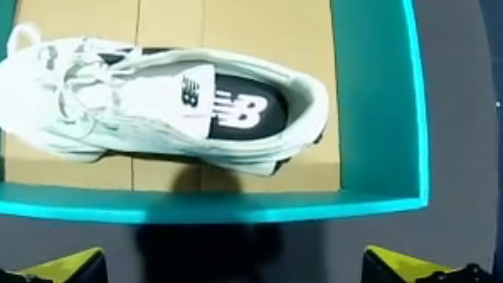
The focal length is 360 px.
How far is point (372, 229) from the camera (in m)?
0.366
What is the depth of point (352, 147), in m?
0.336
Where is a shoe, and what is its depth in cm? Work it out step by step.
Position in the image: (79, 100)
Edges: (149, 154), (163, 49)
Size in the image = sqrt((163 - 149)**2 + (154 - 49)**2) = 106 px
Actual size ~ 7.4 cm
Distance from the camera = focal length * actual size / size in the image = 360 * 7.4 / 106 = 25.1 cm
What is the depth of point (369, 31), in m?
0.301
